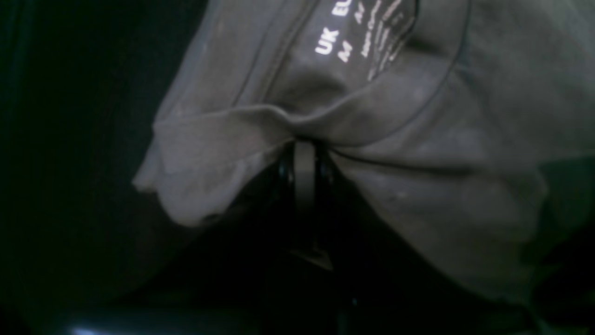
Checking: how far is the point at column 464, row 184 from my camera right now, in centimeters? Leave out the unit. 10.6
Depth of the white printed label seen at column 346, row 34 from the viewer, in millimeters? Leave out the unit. 96
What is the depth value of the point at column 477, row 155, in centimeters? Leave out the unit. 10.3
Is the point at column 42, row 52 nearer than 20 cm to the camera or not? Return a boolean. true
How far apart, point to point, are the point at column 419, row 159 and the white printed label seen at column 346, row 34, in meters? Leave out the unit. 0.057
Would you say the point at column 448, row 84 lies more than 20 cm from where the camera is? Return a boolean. false
